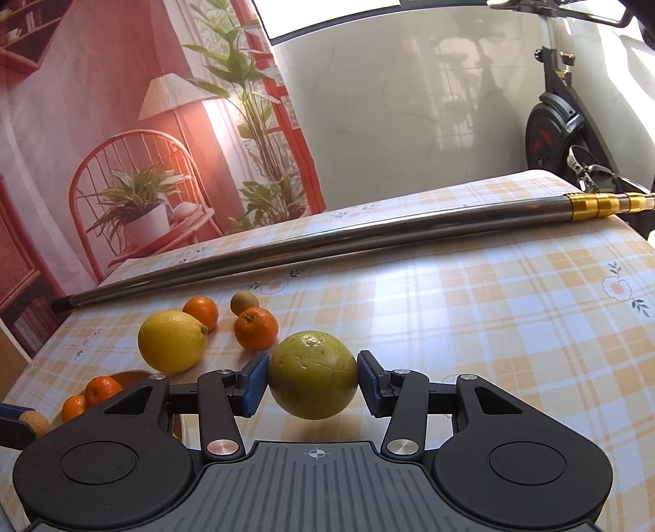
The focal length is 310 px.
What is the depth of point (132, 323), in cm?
36.2
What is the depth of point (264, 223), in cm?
108.5
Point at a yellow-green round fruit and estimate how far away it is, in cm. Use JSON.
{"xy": [312, 375], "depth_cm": 12.0}
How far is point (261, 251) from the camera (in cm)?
34.2
